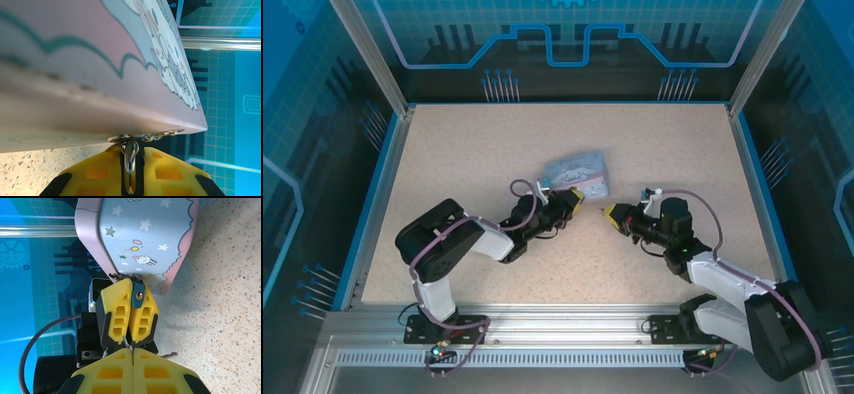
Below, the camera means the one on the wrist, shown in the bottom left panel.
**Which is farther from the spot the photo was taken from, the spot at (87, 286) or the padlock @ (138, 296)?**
spot at (87, 286)

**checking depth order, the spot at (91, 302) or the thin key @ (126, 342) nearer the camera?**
thin key @ (126, 342)

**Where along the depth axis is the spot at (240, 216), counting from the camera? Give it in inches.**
6.3

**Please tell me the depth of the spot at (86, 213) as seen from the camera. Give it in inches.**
4.2

